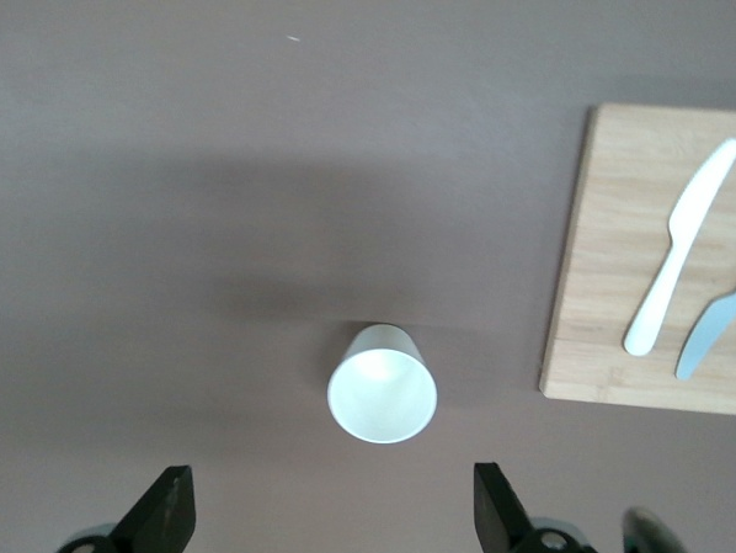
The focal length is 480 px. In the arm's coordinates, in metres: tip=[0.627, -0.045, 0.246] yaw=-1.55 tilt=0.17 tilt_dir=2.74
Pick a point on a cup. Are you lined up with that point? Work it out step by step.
Cup: at (390, 368)
Spot straight below the gripper: (369, 288)
Gap right in the image ≈ 0.019 m
Gap up in the image ≈ -0.071 m
Image right, in the arm's axes = (cos(yaw), sin(yaw)) = (cos(-1.55), sin(-1.55)) = (0.021, -1.000)
Image up, in the arm's axes = (-sin(yaw), cos(yaw)) = (1.000, 0.021)
Move = gap right · image right + gap up · image up = 0.019 · (0.021, -1.000) + (-0.071) · (1.000, 0.021) = (-0.071, -0.020) m
Goal = tip + move = (0.627, -0.045) + (-0.071, -0.020) = (0.556, -0.065) m
Distance to move = √((-0.071)² + (-0.020)²) = 0.074 m
Lined up (within 0.02 m)? 0.074 ≥ 0.02, so no
